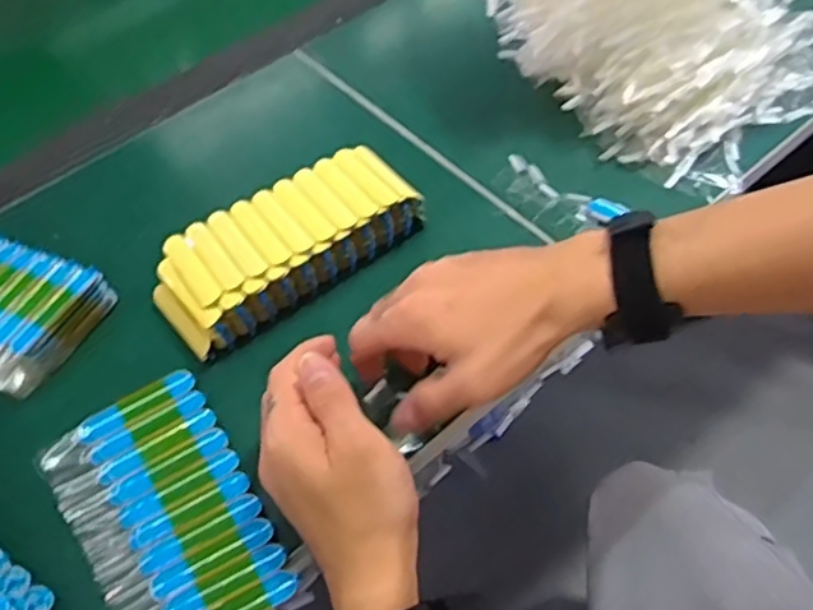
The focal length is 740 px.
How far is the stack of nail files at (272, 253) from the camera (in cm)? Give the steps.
Endpoints: (164, 317), (392, 169)
True span ≈ 17.4 cm
Apparent span = √((392 - 164)² + (317 - 169)²) = 272 px
Depth = focal length × true span / apparent span = 740 × 17.4 / 272 = 47.3 cm
